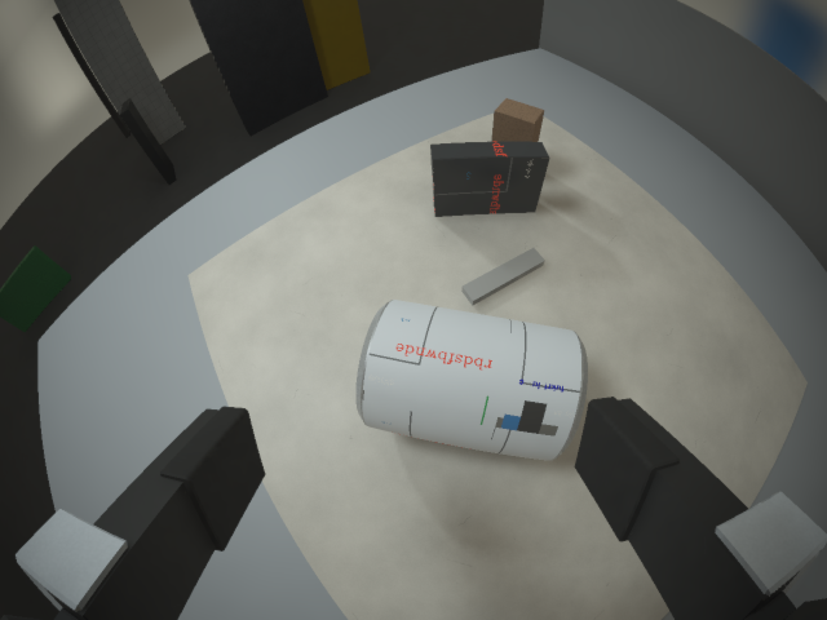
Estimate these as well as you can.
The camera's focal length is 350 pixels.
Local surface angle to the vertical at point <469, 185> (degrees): 0
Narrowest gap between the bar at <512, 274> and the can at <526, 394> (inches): 1.4
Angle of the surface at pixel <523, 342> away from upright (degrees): 69
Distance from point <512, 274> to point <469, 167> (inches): 3.4
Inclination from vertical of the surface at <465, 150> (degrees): 89
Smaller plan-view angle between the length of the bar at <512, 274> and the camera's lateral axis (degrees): 29
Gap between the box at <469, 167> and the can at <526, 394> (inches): 4.2
